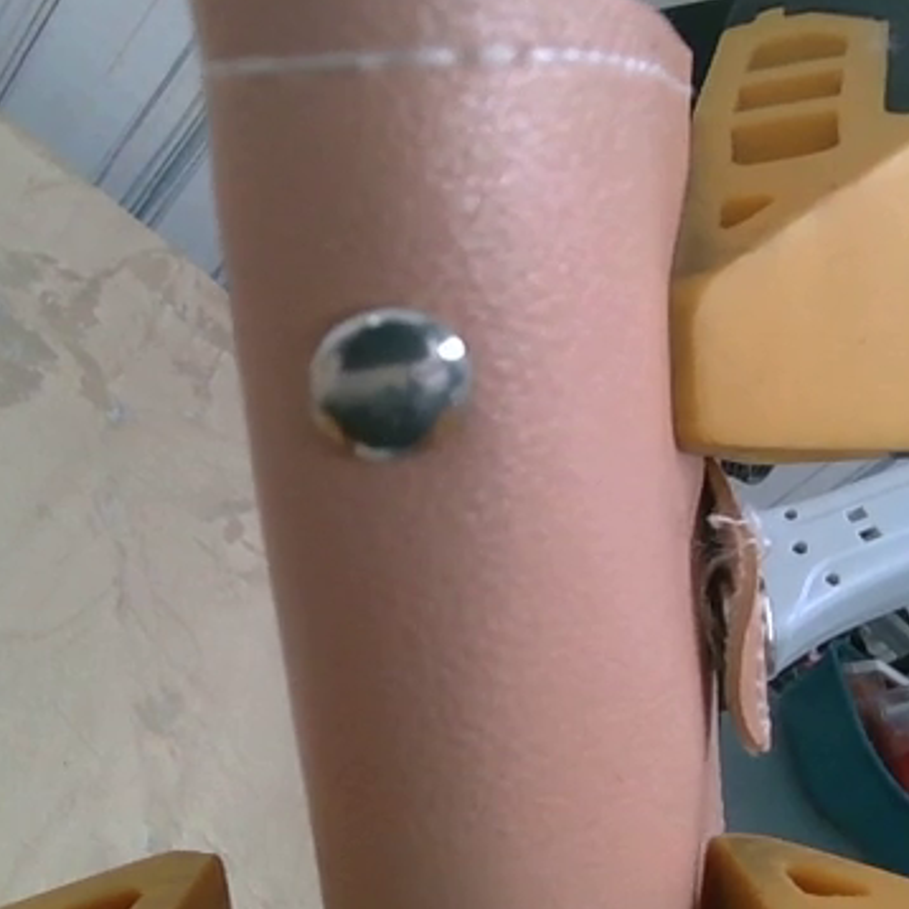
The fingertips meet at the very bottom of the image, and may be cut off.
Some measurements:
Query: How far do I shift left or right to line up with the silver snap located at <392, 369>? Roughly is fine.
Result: Left 4 millimetres
